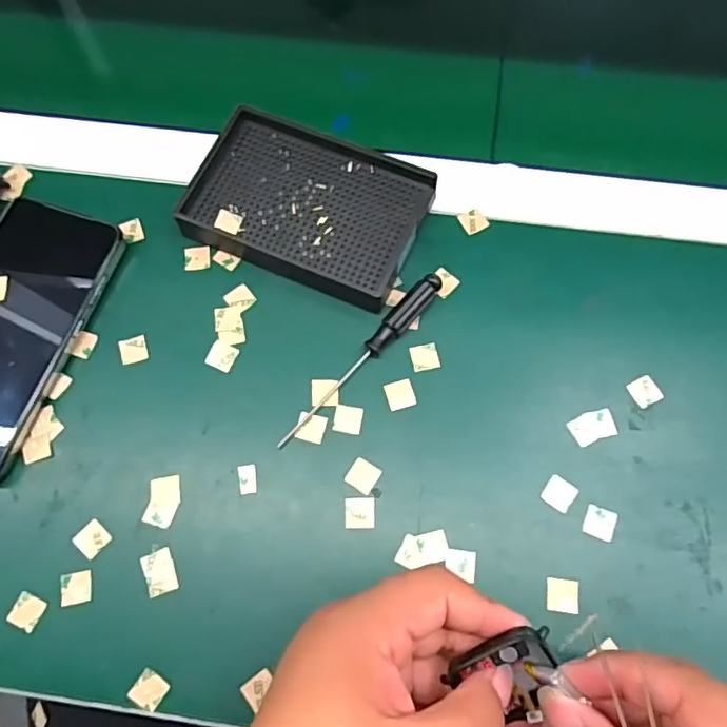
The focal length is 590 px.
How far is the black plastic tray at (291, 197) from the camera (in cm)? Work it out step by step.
Edges: (201, 163), (411, 247)
True span across the view ≈ 14.0 cm
Span in the image = sqrt((411 - 201)^2 + (247 - 163)^2) = 226 px
Distance from the camera = focal length * true span / span in the image = 590 * 14.0 / 226 = 36.5 cm
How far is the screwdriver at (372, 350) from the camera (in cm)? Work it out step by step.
Edges: (439, 277), (279, 448)
True span across the view ≈ 13.4 cm
Span in the image = sqrt((439 - 279)^2 + (448 - 277)^2) = 234 px
Distance from the camera = focal length * true span / span in the image = 590 * 13.4 / 234 = 33.8 cm
